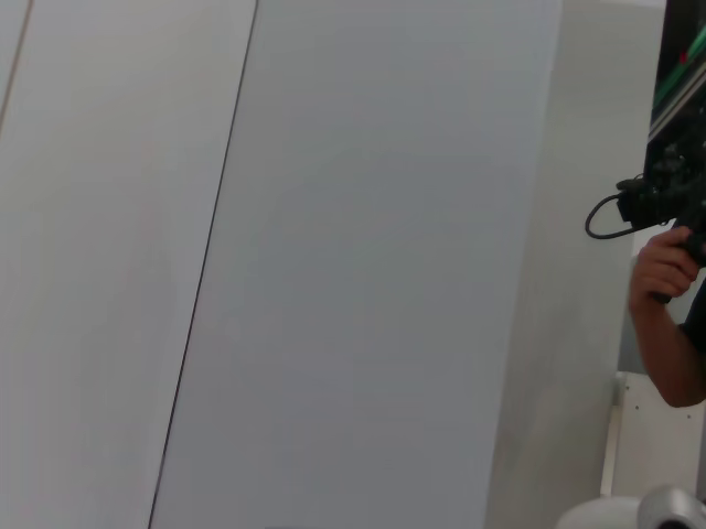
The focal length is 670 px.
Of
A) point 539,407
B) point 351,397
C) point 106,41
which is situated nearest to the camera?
point 106,41

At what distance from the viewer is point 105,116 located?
1.892 feet

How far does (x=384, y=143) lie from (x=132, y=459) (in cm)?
45.9

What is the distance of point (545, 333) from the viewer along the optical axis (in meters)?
1.41

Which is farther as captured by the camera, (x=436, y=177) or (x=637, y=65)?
(x=637, y=65)

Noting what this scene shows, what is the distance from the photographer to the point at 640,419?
4.584 feet

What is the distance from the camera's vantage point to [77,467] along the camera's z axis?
637mm

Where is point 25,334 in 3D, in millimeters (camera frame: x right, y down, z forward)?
(-249, 52, 529)

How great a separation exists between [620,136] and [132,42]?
3.782 feet

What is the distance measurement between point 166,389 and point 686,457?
3.642ft

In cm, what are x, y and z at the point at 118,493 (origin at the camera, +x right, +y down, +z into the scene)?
(-24.2, 24.2, 72.5)

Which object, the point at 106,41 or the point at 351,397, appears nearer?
the point at 106,41

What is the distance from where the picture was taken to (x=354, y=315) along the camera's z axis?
2.613ft

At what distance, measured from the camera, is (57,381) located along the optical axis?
581 mm

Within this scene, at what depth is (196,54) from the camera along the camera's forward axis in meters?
0.71

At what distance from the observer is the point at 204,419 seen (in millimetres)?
806

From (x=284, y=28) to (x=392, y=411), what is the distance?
0.48m

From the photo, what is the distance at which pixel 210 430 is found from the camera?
0.81 metres

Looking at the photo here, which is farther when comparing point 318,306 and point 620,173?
point 620,173

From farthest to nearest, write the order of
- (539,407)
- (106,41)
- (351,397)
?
(539,407), (351,397), (106,41)

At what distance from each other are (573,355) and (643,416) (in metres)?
0.19

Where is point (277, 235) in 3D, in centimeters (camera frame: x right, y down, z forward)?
(-8.2, -3.9, 80.9)

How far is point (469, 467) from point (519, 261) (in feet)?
0.80
